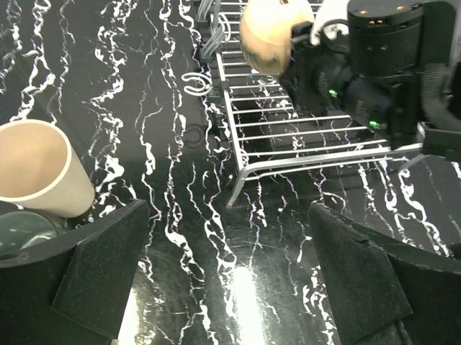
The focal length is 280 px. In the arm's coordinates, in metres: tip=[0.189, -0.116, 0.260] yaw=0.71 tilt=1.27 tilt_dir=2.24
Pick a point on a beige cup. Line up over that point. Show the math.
Beige cup: at (44, 177)
Going straight down, the gripper lands at: (203, 261)
Gap right in the picture ≈ -0.203 m
Gap up in the picture ≈ 0.087 m
Picture right, in the arm's axes = (cos(yaw), sin(yaw)) = (cos(0.71), sin(0.71)) = (0.758, 0.652)
Picture up, in the arm's axes = (-sin(yaw), cos(yaw)) = (-0.652, 0.758)
Move = gap right * picture right + gap up * picture up = -0.203 * (0.758, 0.652) + 0.087 * (-0.652, 0.758) = (-0.211, -0.066) m
Target = tip + move = (0.189, -0.116) + (-0.211, -0.066) = (-0.022, -0.182) m
Distance to move = sqrt((-0.211)^2 + (-0.066)^2) = 0.221 m
Lined up already (within 0.02 m)? 0.221 >= 0.02, so no
